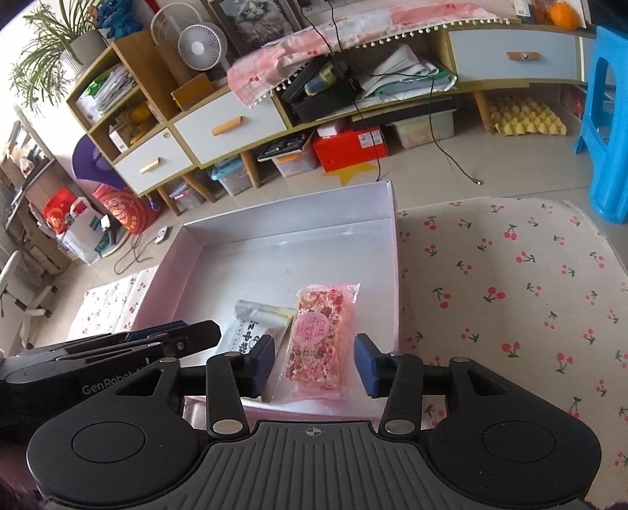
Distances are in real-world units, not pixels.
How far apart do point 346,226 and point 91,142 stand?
1353 mm

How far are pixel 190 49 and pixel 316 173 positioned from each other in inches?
25.73

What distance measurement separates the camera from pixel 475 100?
0.78 meters

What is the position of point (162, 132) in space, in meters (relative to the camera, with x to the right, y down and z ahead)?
(-0.544, -0.495, 0.864)

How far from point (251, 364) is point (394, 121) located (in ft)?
2.91

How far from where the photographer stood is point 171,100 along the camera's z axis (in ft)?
2.74

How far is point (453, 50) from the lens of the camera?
568 mm

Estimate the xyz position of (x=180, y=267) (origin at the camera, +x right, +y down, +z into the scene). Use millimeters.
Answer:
(-159, -4, 323)

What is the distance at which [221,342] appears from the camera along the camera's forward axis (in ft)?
0.78

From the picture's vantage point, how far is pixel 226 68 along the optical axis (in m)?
0.83

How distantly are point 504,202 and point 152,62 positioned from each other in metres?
1.13

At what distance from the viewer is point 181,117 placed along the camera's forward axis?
2.671 feet

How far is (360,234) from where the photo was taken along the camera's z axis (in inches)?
10.92

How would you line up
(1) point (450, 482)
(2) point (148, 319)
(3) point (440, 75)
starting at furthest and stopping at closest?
(3) point (440, 75) > (2) point (148, 319) > (1) point (450, 482)

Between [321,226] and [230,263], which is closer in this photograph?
[321,226]

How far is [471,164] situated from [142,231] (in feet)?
4.84

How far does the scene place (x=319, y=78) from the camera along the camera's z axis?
68.0 centimetres

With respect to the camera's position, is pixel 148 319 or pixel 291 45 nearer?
pixel 148 319

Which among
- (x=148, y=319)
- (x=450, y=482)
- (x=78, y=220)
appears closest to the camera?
(x=450, y=482)

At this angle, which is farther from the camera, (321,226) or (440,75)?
(440,75)

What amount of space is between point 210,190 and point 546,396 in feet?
4.11

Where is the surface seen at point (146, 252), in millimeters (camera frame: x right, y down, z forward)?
(-760, -85, 1174)

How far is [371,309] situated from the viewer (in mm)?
227
